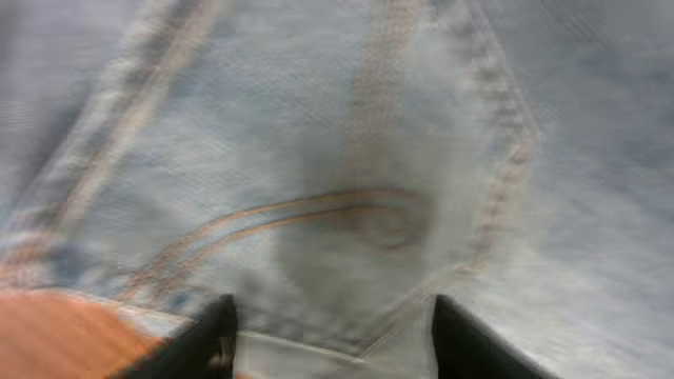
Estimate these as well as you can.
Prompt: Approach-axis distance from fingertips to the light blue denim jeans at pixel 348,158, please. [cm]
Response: 5

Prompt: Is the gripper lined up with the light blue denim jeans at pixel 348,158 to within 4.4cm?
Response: Yes

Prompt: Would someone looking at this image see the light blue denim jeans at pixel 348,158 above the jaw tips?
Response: Yes

